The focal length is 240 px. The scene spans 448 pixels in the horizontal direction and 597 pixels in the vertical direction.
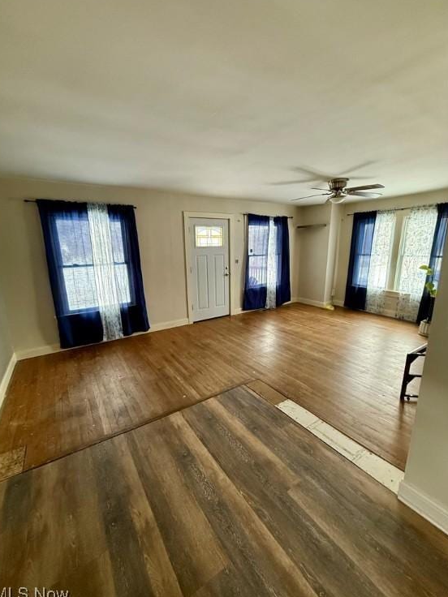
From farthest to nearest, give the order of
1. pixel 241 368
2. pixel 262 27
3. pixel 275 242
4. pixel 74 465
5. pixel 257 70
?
pixel 275 242
pixel 241 368
pixel 74 465
pixel 257 70
pixel 262 27

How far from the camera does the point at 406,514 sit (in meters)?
1.36

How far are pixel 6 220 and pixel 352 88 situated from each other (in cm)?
387

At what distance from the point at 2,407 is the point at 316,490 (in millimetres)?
2869

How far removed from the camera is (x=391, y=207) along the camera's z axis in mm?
4795

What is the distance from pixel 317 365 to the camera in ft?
10.0

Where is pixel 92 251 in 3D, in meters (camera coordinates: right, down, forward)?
(-1.95, -0.68, 3.55)

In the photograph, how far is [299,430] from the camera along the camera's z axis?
78.1 inches

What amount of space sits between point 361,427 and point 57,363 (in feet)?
11.8

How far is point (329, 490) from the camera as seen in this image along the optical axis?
1497 mm

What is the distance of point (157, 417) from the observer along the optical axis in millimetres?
2167

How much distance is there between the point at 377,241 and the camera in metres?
5.06

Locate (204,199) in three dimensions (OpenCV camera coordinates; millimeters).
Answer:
(-373, -1851, 4508)

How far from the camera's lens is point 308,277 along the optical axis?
19.7ft

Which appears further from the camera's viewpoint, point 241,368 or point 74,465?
point 241,368

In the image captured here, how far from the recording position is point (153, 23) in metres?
0.97

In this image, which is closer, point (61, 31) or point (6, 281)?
point (61, 31)

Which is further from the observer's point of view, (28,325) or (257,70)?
(28,325)

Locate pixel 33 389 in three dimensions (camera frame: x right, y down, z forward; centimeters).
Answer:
(-209, 100, 261)

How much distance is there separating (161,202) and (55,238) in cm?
169

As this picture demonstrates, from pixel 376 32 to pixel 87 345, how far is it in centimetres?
428

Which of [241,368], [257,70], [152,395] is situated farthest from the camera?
[241,368]

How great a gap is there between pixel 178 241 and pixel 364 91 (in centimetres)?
336
